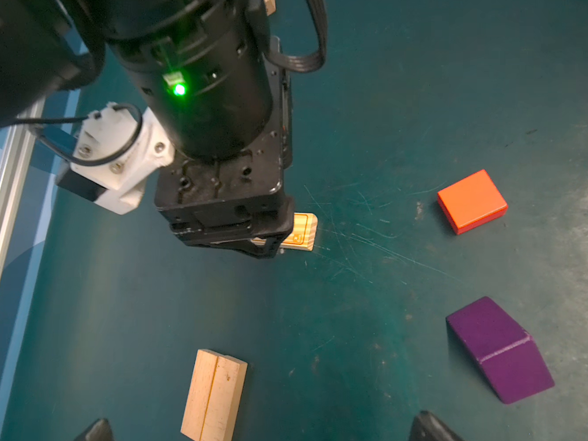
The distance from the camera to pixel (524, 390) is 0.186 meters.
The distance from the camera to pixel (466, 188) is 0.228 meters.
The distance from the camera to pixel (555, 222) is 0.216 meters.
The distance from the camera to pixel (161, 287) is 0.334 meters.
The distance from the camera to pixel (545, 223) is 0.218 meters.
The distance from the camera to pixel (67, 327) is 0.383 meters.
